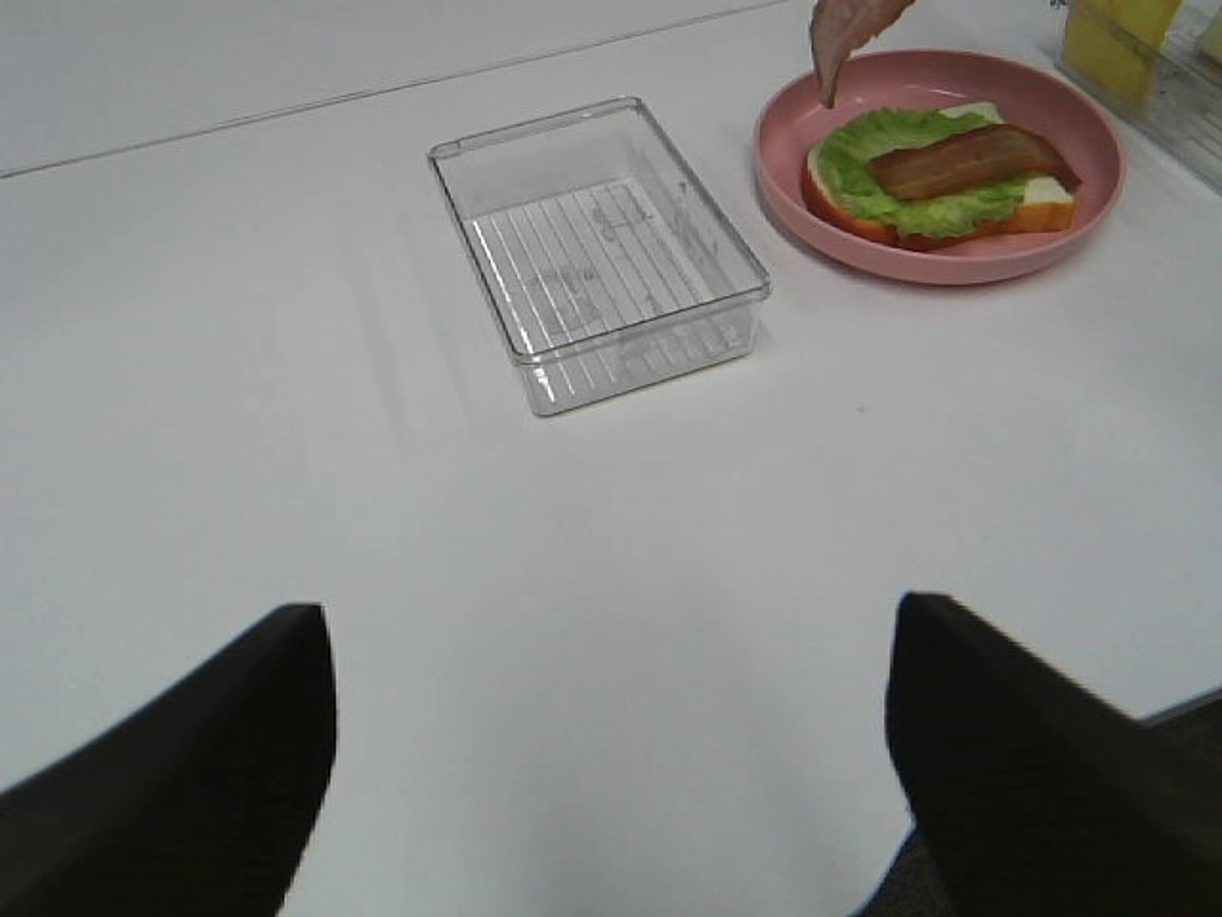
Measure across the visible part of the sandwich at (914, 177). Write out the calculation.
Actual size ≈ 15.3 cm
Edge pixels: (802, 185), (1071, 168)
Size in pixels = sqrt((1071 - 802)^2 + (185 - 168)^2) = 270 px
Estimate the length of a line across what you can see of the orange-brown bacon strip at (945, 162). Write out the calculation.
Actual size ≈ 11.0 cm
Edge pixels: (867, 169), (1058, 154)
Size in pixels = sqrt((1058 - 867)^2 + (169 - 154)^2) = 192 px
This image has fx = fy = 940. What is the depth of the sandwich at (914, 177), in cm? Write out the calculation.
Distance = focal length * actual size / size in pixels = 940 * 15.3 / 270 = 53.3 cm
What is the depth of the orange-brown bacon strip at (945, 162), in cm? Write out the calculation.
Distance = focal length * actual size / size in pixels = 940 * 11.0 / 192 = 53.9 cm
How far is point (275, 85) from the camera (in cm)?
69.6
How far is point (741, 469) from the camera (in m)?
0.45
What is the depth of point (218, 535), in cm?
43.7
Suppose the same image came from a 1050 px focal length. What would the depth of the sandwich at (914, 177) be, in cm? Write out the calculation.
Distance = focal length * actual size / size in pixels = 1050 * 15.3 / 270 = 59.5 cm
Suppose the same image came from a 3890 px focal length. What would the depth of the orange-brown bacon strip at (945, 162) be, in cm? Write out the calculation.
Distance = focal length * actual size / size in pixels = 3890 * 11.0 / 192 = 222.9 cm
